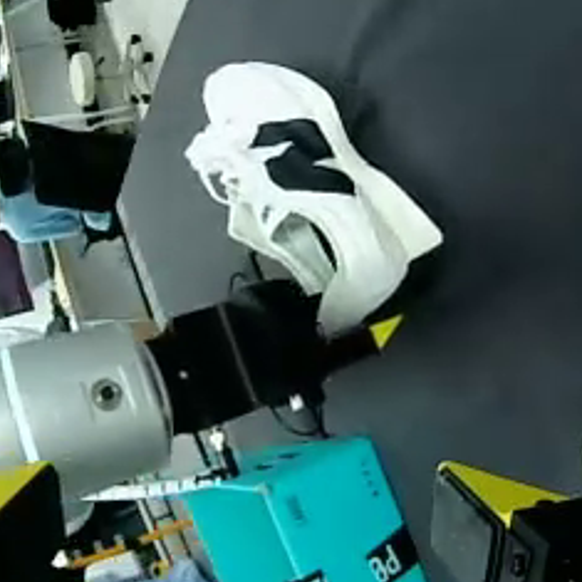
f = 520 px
### Measured side to side, is the sneaker at (278, 162) larger than 9 cm?
Yes.

### what depth is the sneaker at (278, 162) at
In centimetres, please. Digits only.
41.3

### What's the spatial distance between the sneaker at (278, 162) and the teal box at (305, 536) in centimetres? Digits only.
40.4

### what is distance of the teal box at (305, 536) to the camera
In centimetres, please. Digits only.
53.4

